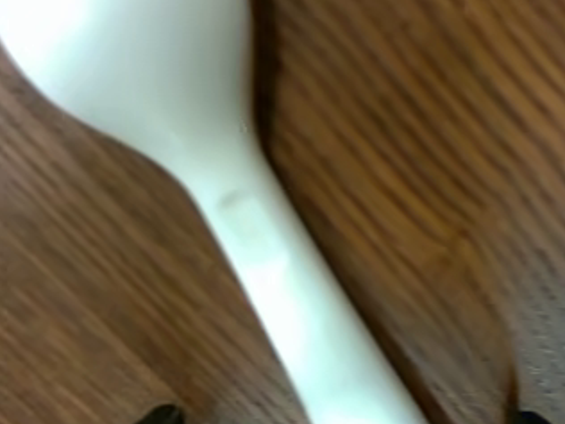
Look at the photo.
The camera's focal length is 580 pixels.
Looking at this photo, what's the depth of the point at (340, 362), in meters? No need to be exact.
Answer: Approx. 0.09 m
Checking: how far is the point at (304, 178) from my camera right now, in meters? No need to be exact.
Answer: Approx. 0.09 m
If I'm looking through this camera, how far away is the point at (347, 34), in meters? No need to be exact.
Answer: Approx. 0.08 m
